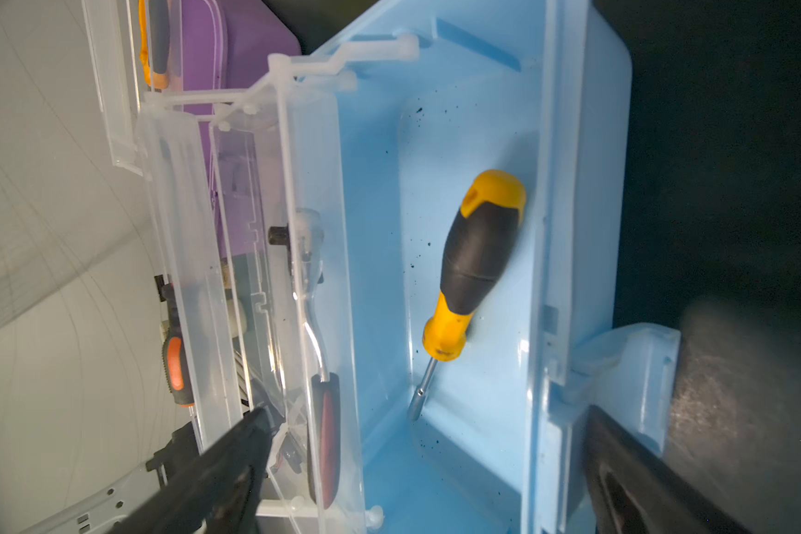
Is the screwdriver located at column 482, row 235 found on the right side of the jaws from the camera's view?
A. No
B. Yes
B
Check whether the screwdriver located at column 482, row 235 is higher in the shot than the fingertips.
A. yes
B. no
A
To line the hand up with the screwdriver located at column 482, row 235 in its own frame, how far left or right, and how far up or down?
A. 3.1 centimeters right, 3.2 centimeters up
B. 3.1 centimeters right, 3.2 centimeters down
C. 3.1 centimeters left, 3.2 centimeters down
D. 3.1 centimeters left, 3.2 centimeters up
A
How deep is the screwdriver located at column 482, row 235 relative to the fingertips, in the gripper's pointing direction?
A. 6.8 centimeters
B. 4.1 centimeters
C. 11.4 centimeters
A
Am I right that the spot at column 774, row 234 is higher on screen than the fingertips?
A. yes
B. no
A
